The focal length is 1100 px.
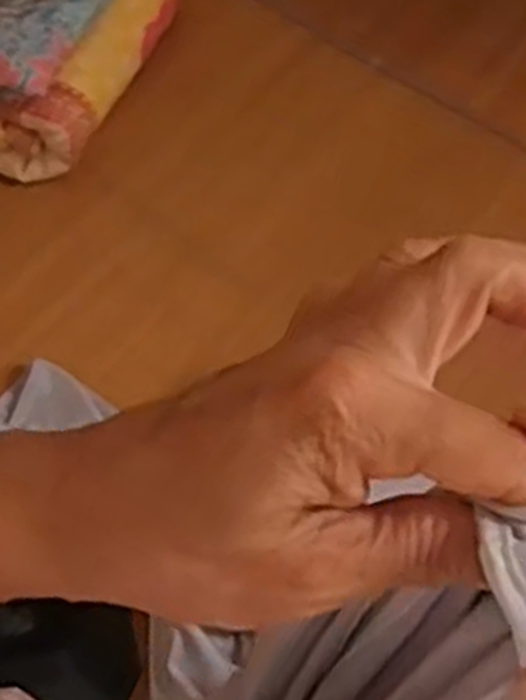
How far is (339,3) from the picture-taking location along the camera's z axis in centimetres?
104.7

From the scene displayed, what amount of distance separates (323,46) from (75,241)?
303mm

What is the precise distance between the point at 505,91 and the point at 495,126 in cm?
5.2

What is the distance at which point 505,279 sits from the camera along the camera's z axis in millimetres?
261

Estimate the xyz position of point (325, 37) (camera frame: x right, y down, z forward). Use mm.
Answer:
(58, -292, 1021)

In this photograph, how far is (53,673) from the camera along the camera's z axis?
288mm

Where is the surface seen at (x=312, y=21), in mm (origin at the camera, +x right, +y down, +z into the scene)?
(47, -308, 1025)

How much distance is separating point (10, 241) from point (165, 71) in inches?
8.40

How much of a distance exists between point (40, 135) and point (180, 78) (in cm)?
15.1

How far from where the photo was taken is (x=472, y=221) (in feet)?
3.078

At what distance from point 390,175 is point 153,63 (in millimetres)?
234

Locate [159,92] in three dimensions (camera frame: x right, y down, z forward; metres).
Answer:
(-0.092, -0.230, 0.966)

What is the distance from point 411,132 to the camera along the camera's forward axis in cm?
98.4

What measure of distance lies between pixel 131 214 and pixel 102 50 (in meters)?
0.142

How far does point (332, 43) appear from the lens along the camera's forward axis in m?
1.017

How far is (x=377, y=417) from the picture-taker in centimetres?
23.6

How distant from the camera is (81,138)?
906mm

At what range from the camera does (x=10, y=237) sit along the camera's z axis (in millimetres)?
907
